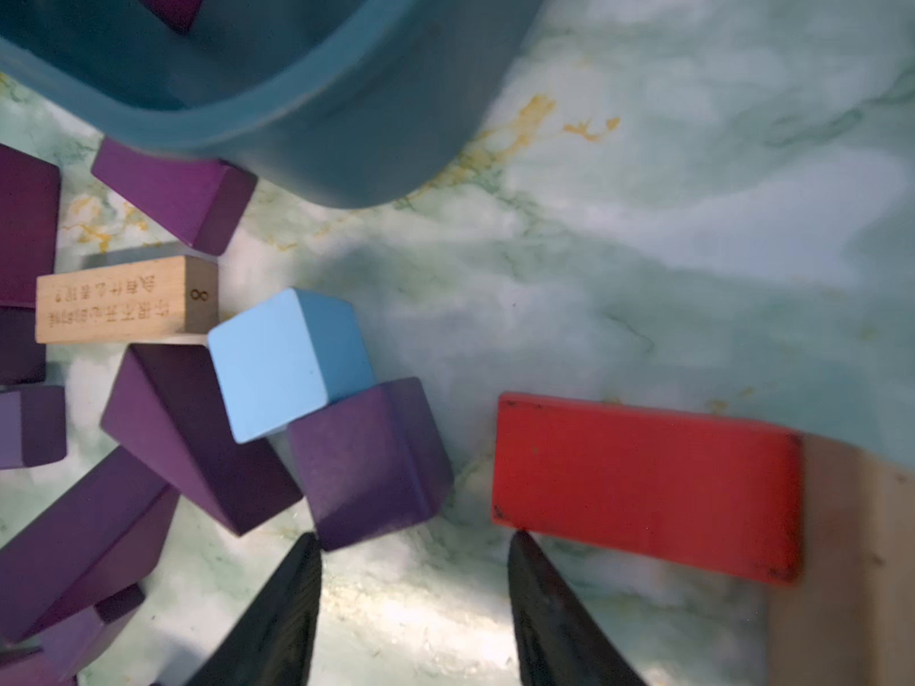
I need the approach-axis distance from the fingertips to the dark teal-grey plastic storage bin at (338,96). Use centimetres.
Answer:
0.5 cm
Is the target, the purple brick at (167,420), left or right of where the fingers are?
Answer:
left
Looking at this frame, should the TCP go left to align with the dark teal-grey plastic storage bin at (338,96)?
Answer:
yep
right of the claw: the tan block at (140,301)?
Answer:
nope
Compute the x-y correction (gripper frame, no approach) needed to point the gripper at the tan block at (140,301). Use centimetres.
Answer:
left 9.4 cm; up 3.8 cm
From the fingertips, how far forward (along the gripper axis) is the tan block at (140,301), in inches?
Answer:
2.4 in
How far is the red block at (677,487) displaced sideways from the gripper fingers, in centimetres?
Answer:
right 6.0 cm
